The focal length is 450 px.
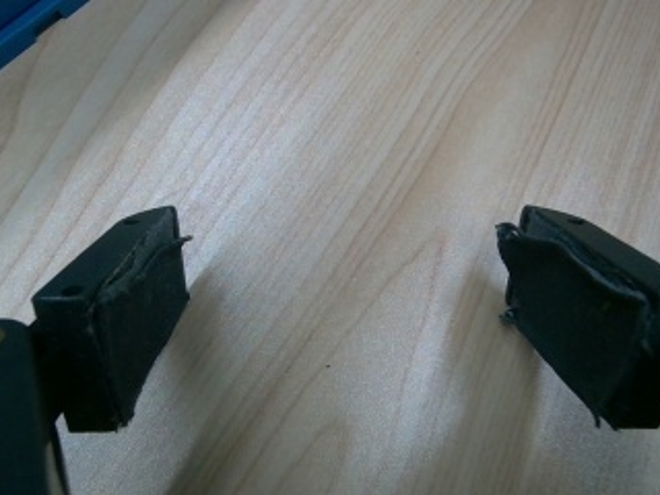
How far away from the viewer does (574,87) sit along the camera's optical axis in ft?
0.43

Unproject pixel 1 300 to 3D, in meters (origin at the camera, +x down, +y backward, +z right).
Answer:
(0.012, -0.100, -0.076)

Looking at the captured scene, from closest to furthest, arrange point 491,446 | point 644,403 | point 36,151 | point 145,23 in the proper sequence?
point 644,403 → point 491,446 → point 36,151 → point 145,23

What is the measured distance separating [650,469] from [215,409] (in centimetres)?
8.8

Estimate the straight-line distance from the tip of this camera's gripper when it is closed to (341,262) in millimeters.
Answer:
7

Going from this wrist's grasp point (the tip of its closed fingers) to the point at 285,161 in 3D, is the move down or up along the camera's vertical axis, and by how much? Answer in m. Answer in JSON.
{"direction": "up", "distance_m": 0.025}

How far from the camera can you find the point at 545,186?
4.60 inches

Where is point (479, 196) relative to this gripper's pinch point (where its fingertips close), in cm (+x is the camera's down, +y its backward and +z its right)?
(-1.5, -0.3, 3.1)

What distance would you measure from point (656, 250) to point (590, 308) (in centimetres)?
5.5

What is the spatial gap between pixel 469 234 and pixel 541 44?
0.07 meters

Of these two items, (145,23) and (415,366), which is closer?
(415,366)

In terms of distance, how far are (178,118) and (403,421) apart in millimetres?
96

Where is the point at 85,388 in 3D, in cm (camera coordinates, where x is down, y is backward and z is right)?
(2.1, -6.4, -3.6)

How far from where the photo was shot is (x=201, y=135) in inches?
4.74

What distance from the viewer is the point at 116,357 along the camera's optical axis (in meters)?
0.07

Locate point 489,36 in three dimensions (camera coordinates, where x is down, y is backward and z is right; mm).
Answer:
(-65, -139, 49)

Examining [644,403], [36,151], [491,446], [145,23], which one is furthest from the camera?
[145,23]

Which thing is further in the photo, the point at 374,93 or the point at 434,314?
the point at 374,93

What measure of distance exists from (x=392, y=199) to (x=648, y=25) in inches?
4.18

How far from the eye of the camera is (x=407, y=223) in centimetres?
11.1

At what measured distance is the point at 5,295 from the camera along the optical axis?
10.1cm

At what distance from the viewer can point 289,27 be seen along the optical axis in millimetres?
138

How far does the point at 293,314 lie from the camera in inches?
3.97

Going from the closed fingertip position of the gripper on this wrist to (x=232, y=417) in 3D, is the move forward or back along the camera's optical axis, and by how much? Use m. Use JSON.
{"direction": "back", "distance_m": 0.020}

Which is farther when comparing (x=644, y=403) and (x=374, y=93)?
(x=374, y=93)

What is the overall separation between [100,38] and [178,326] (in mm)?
96

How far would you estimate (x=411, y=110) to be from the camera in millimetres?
126
